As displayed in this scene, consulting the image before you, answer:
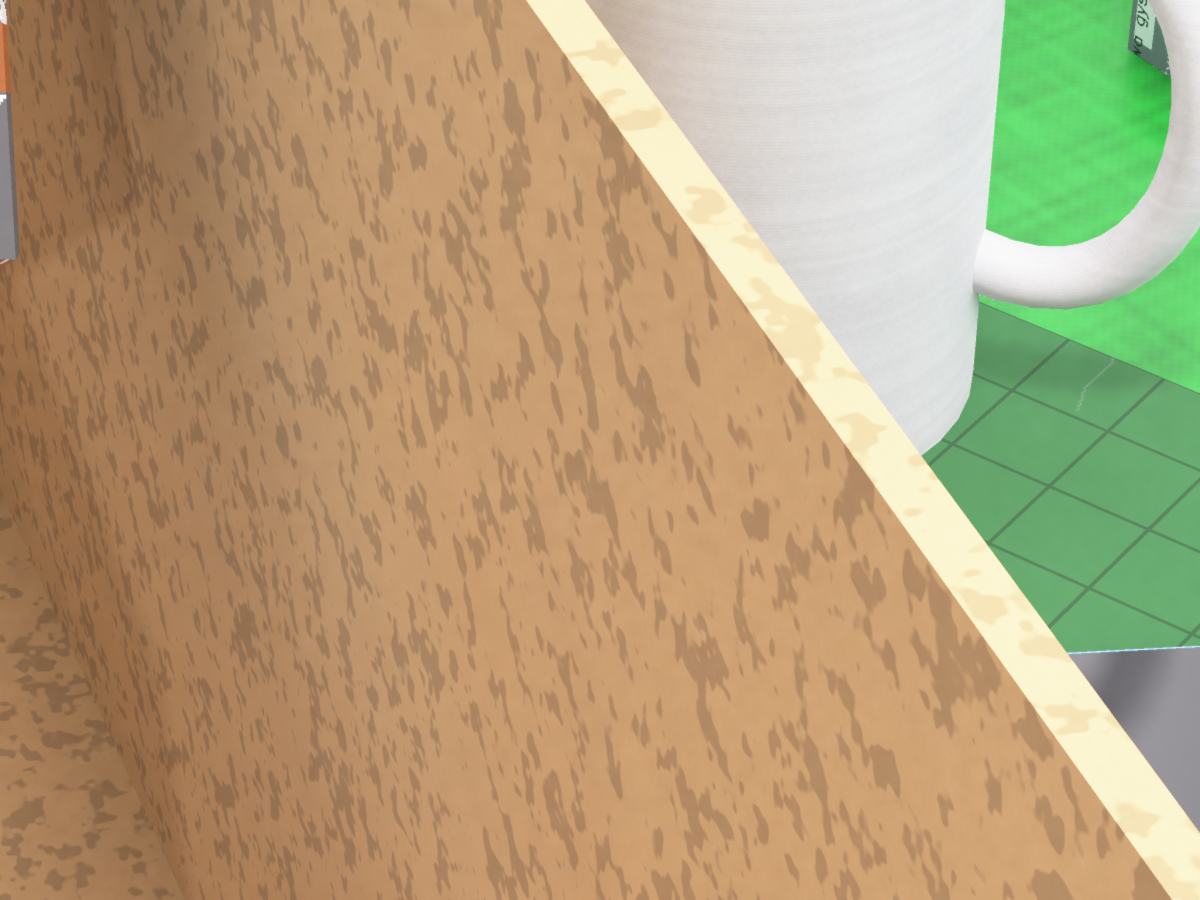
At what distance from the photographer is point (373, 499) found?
42.8cm

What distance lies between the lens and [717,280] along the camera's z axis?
0.316 metres

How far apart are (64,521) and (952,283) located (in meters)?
0.143

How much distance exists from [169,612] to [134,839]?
0.054 meters

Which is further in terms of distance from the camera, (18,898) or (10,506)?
(10,506)

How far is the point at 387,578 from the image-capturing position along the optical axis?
0.429 metres

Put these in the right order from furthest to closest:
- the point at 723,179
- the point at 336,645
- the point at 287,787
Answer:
1. the point at 723,179
2. the point at 287,787
3. the point at 336,645

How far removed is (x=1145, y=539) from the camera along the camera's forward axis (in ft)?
2.111

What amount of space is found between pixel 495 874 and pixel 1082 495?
25.5cm

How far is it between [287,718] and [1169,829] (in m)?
0.233

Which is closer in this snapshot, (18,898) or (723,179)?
(18,898)

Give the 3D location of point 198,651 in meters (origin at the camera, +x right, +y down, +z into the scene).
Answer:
(-0.051, 0.025, 0.528)

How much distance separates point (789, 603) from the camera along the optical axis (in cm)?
31.6

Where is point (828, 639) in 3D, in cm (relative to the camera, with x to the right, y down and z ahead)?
(1.7, 1.4, 31.0)

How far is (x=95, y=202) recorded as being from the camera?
52.9 centimetres

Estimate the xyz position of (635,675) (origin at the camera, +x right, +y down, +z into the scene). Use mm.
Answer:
(3, 19, 356)

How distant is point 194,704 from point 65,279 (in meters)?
0.062

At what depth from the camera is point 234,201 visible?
45.8cm

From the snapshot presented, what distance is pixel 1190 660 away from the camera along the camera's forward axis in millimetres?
608

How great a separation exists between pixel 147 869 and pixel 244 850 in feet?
0.175

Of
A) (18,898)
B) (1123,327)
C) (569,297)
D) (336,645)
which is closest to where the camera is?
(569,297)

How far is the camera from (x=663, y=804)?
0.357 meters

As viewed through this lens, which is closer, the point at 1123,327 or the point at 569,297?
the point at 569,297
